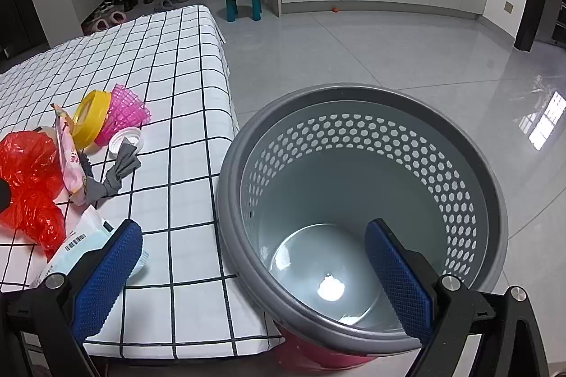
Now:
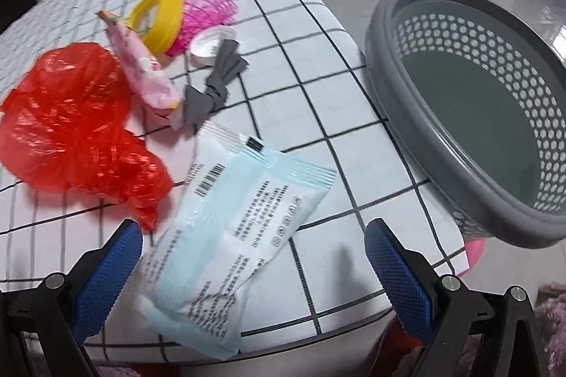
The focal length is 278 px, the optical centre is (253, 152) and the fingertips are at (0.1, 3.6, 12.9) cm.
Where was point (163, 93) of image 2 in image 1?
[73, 180]
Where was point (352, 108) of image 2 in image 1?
[195, 209]
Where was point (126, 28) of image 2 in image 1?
[64, 123]
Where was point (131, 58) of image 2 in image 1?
[62, 148]
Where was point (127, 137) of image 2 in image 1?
[47, 204]
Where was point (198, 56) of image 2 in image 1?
[110, 151]
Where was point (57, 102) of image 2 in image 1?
[11, 170]
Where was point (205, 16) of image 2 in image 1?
[124, 118]
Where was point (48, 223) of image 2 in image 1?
[2, 246]
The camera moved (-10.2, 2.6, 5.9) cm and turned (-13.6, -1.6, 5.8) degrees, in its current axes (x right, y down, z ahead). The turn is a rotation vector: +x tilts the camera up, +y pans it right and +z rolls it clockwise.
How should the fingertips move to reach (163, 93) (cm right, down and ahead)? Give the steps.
Same point in image 1: (73, 180)
Lens distortion: too large to triangulate
Estimated depth ≈ 16.2 cm
Right of the camera ≈ -5.6 cm
Down from the camera ≈ -3.6 cm
From the fingertips = (right, down, depth) − fingertips = (-5.6, -3.6, 16.2) − (0.1, 3.6, 12.9) = (-5.7, -7.2, 3.3) cm
Between the fingers? no
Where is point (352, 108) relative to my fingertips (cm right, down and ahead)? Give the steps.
Same point in image 1: (195, 209)
Lens distortion: small
With the camera's turn undone = (195, 209) rotated by (13.6, 1.6, -5.8) degrees = (207, 147)
Shift in x = 207 − 352 = -145 px
Pixels from centre = 207 − 253 = -46 px
Depth = (focal length × move right − pixels from centre × move ahead) ÷ shift = (278 × (-10.2) − (-46) × 5.9) ÷ (-145) = (-2835.6 − (-271.4)) ÷ (-145) = -2564.2 ÷ (-145) = 17.7 cm
Right of the camera ≈ 6.6 cm
Down from the camera ≈ -3.0 cm
From the fingertips = (right, down, depth) − fingertips = (6.6, -3.0, 17.7) − (0.1, 3.6, 12.9) = (6.5, -6.6, 4.8) cm
Between the fingers? no
